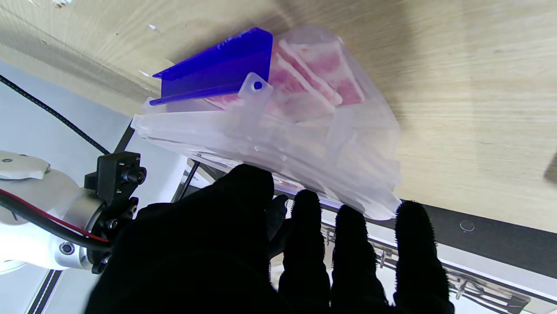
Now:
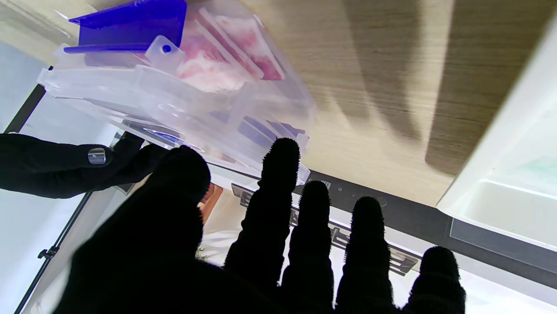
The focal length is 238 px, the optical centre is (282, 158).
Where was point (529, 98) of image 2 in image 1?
out of view
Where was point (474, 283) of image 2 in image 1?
out of view
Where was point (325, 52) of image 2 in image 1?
[422, 63]
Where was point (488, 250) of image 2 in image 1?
out of view
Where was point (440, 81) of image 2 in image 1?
out of view
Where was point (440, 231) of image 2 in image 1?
[556, 261]
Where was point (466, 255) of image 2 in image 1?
out of view
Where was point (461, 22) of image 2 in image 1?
out of view
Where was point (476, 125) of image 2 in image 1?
out of view
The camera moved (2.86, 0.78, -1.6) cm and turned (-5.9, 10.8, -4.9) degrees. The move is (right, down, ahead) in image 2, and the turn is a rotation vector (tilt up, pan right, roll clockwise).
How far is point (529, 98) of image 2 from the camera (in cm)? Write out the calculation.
In image 1: out of view, so can't triangulate
Estimated depth ~ 6.4 cm
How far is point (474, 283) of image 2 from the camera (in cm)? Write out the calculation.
In image 1: out of view, so can't triangulate
Estimated depth ~ 39.7 cm
